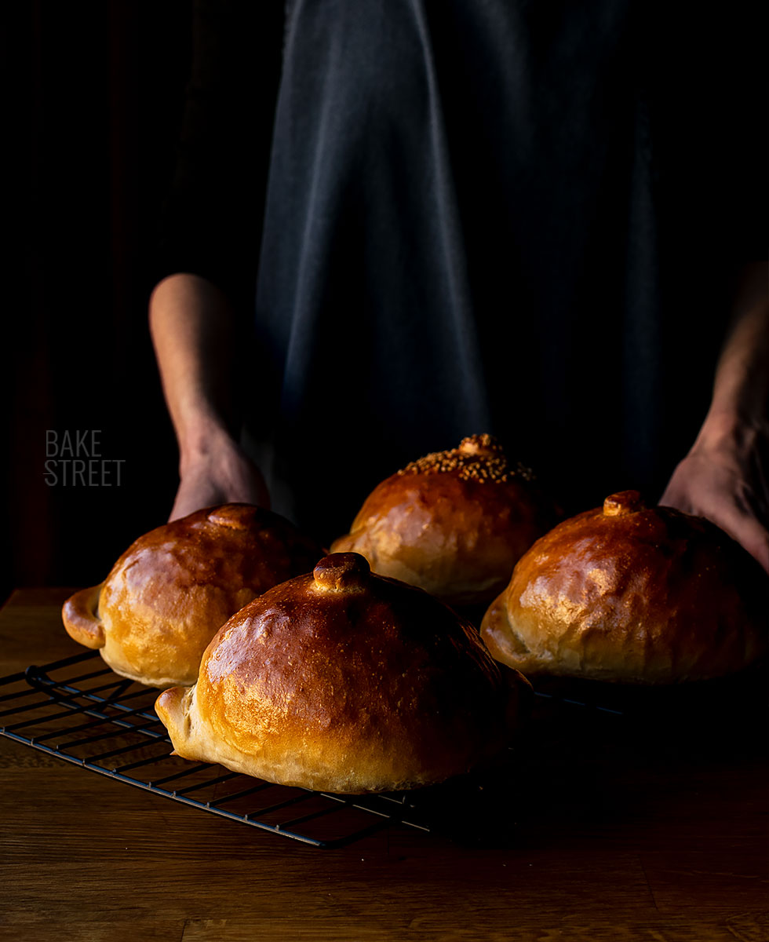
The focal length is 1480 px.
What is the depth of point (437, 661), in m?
0.691
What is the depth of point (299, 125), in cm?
110.5
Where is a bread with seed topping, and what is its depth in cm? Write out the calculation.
Position in the image: (452, 521)
Edges: (331, 551), (548, 498)
Size in the image = √((548 - 331)² + (551 - 498)²) = 223 px
Actual size ≈ 13.9 cm
Depth = focal length × actual size / size in the image = 1480 × 13.9 / 223 = 92.3 cm
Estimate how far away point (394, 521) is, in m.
0.926
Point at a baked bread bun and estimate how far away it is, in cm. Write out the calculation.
Position in the image: (344, 688)
Edges: (158, 697), (525, 683)
Size in the image = √((525 - 158)² + (697 - 683)²) = 367 px
Actual size ≈ 17.1 cm
Depth = focal length × actual size / size in the image = 1480 × 17.1 / 367 = 69.0 cm
